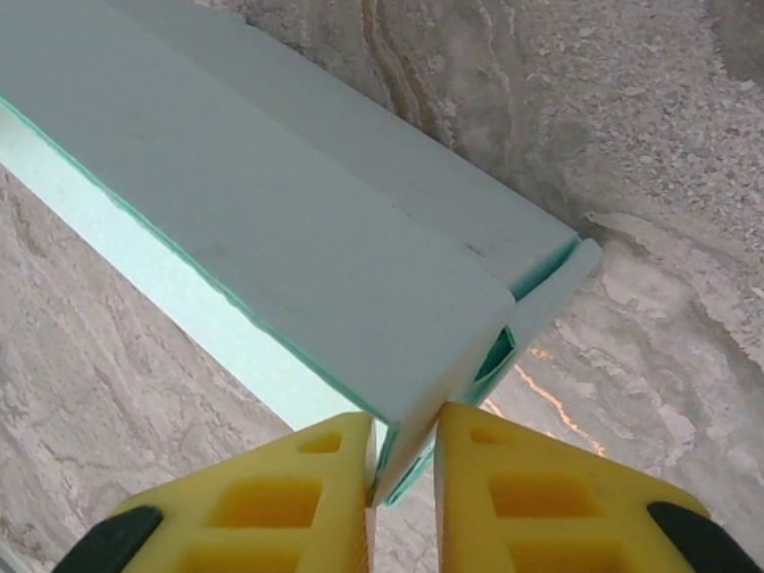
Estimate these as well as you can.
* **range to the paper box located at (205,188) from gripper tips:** 5 centimeters
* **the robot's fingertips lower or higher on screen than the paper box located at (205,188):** lower
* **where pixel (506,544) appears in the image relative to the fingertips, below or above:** below
